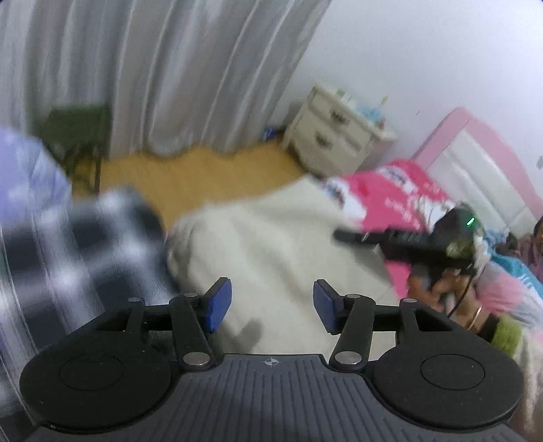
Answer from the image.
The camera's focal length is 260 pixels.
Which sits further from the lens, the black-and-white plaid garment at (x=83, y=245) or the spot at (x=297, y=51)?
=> spot at (x=297, y=51)
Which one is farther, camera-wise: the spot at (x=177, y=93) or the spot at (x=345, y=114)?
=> spot at (x=345, y=114)
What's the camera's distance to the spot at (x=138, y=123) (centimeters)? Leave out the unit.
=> 104.4
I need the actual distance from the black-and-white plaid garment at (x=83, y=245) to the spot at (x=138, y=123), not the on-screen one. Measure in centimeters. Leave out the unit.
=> 111.1
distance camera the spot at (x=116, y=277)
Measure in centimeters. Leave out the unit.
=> 16.8
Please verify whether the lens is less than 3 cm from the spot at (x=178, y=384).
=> no
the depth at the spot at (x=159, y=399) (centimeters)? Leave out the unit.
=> 4.5
